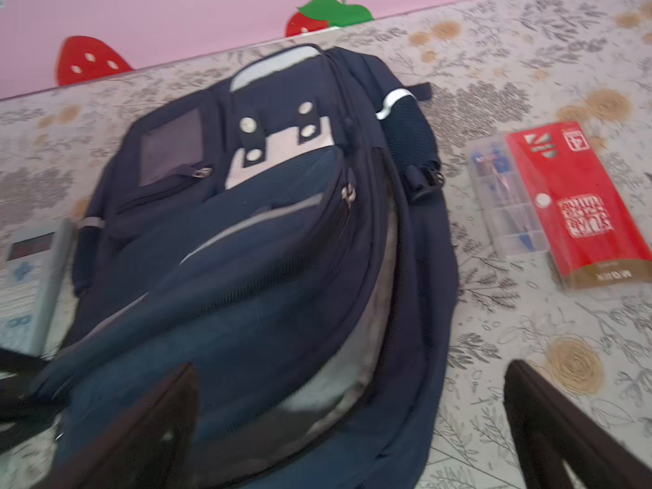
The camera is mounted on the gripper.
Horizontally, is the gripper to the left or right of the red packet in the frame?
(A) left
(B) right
A
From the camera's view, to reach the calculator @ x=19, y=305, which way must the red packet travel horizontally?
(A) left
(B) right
A
